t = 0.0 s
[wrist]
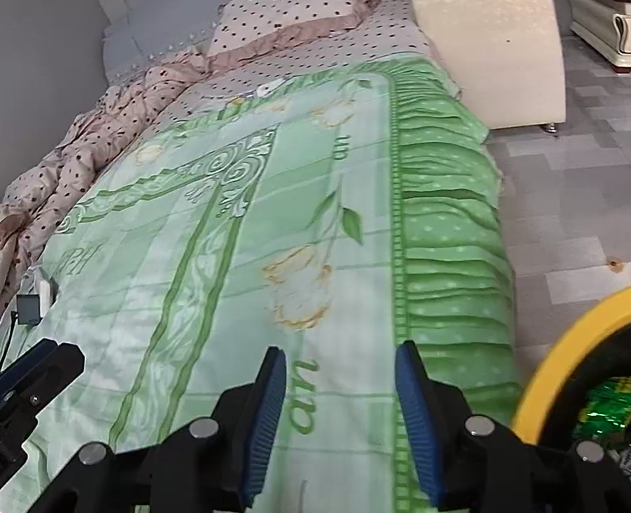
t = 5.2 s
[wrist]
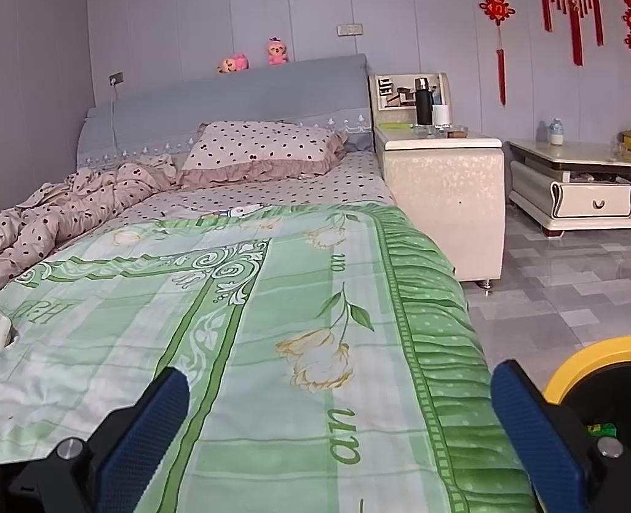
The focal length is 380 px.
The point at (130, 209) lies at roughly 61 in from the camera.
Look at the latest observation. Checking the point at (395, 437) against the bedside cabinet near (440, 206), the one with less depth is the point at (395, 437).
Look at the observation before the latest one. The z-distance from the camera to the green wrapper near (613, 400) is 9 in.
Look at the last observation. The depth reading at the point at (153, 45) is 87 in.
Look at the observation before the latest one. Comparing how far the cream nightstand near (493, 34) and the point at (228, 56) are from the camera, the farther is the point at (228, 56).
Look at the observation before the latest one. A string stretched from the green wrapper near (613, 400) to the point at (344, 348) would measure 9 in.
